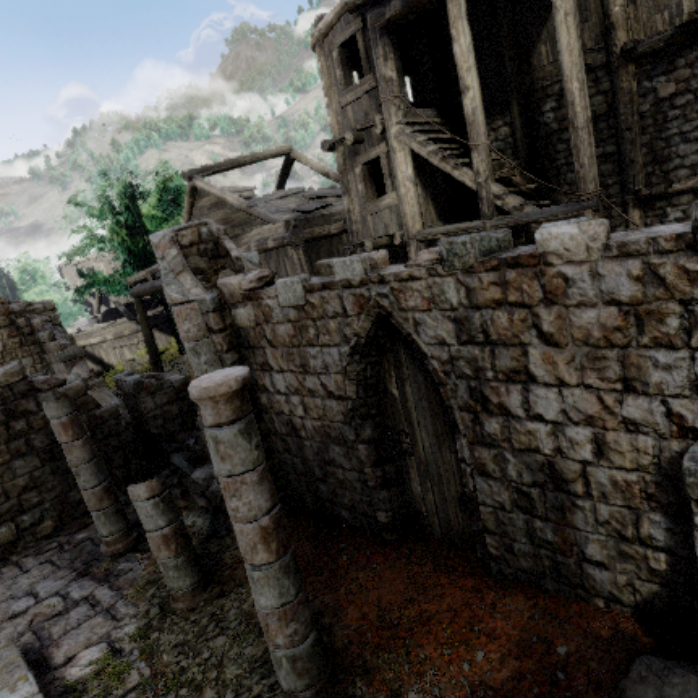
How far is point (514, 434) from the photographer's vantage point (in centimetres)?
566

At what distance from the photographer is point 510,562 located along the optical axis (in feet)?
20.3

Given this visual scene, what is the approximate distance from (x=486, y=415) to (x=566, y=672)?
277 centimetres

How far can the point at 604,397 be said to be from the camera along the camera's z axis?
4.76 meters

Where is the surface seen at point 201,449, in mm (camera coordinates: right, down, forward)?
(-3497, 2470, 12780)

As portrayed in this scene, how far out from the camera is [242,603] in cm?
787

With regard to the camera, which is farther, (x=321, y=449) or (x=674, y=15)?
(x=674, y=15)

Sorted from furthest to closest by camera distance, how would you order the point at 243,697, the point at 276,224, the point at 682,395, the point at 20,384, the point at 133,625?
1. the point at 276,224
2. the point at 20,384
3. the point at 133,625
4. the point at 243,697
5. the point at 682,395

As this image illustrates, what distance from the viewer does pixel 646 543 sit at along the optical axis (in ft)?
15.7

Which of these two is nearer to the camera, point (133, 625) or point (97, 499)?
point (133, 625)

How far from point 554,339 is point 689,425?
1429 millimetres

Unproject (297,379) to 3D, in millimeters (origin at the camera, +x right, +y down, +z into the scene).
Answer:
(-814, 534, 8609)

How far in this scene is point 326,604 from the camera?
710cm

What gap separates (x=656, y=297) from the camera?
4214mm

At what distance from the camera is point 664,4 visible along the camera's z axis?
1030 centimetres

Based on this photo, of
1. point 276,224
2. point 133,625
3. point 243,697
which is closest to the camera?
point 243,697

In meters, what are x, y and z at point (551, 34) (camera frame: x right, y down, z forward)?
(4.67, -7.13, 12.01)

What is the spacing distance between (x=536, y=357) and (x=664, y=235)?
1.64 m

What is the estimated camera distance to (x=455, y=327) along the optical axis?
5.90 meters

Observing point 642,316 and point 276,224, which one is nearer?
point 642,316

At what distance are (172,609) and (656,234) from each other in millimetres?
8568

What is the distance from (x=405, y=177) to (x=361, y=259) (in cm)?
734

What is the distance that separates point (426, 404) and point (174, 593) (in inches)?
203
